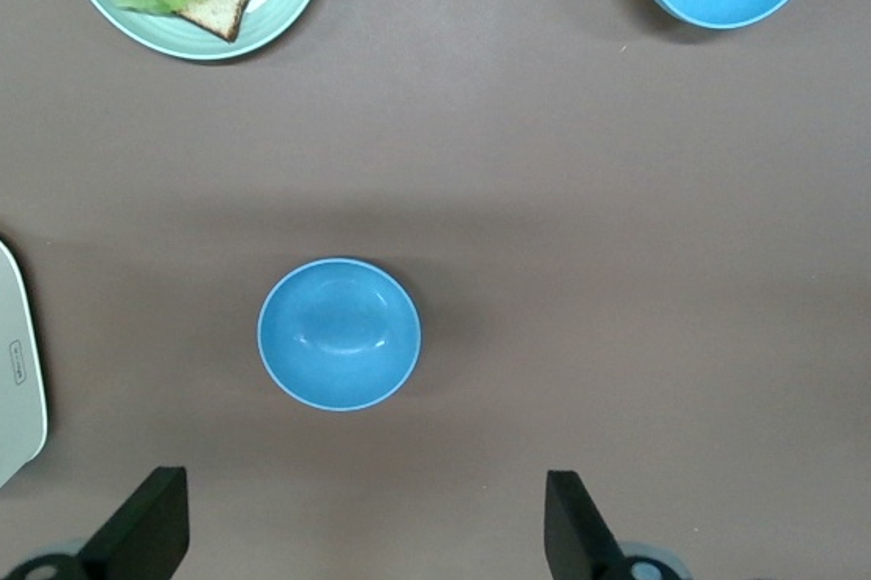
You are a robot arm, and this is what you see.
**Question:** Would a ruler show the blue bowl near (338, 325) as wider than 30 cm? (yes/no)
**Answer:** no

